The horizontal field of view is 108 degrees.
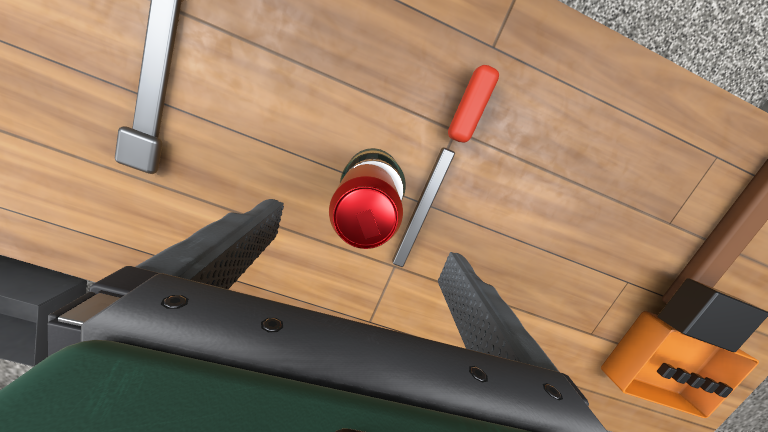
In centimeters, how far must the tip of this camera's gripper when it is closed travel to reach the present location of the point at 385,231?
5.9

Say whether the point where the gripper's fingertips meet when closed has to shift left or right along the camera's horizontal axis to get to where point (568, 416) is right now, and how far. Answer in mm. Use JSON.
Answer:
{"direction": "right", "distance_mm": 55}

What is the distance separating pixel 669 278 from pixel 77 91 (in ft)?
3.52

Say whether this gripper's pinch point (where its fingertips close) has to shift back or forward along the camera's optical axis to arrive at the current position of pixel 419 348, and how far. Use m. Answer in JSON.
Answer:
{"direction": "back", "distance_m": 0.113}

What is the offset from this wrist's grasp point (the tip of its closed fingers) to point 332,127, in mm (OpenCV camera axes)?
(-70, -159, 265)

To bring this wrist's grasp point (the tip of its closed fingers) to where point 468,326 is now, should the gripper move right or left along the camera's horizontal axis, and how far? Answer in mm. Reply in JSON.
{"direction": "right", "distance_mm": 53}

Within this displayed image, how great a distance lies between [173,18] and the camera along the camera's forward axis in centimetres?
39.0

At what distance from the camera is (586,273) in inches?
21.47

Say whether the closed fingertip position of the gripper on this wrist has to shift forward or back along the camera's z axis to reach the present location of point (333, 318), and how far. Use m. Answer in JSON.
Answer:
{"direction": "back", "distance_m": 0.113}

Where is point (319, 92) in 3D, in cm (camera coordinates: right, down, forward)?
(-9.9, -19.0, 43.4)

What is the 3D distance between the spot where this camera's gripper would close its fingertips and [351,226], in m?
0.06

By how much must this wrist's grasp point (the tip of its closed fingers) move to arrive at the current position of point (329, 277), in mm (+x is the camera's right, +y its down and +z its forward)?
(-89, 96, 343)

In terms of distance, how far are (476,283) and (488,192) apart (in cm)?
37.4

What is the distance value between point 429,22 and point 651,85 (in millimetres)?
369

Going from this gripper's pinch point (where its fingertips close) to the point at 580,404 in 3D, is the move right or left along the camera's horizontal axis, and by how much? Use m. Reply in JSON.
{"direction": "right", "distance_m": 0.061}

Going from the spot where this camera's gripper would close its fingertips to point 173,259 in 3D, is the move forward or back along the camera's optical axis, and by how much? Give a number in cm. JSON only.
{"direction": "back", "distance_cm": 9.5}

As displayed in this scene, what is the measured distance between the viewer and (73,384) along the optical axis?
0.04m

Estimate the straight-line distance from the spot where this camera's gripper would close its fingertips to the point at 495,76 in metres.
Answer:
0.35

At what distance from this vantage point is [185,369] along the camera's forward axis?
0.05 m

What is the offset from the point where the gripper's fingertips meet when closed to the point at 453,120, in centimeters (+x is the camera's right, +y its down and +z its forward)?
(11.7, -16.2, 24.1)
